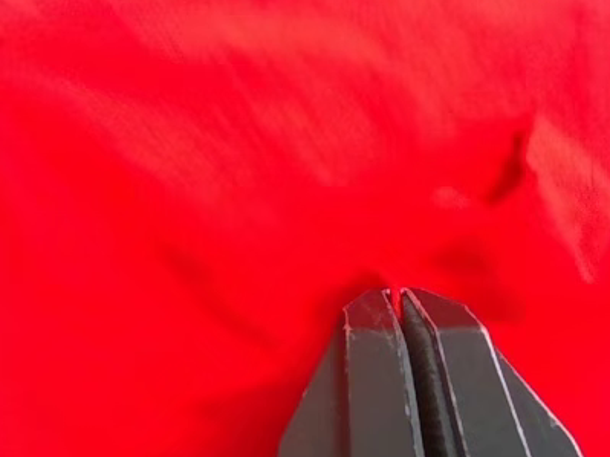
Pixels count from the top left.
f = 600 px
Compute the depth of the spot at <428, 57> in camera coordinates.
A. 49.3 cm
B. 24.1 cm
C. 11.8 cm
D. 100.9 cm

C. 11.8 cm

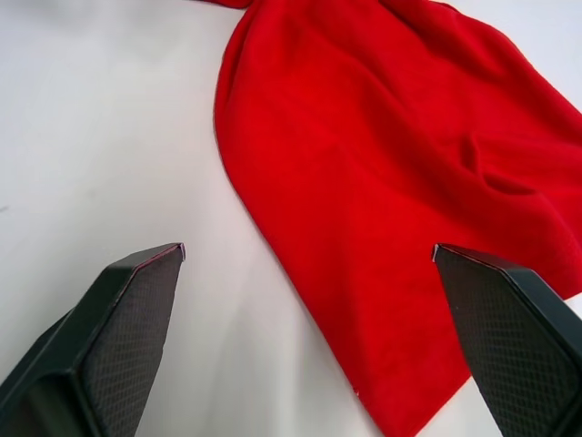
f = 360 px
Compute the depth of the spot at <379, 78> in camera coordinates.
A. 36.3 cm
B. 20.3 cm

B. 20.3 cm

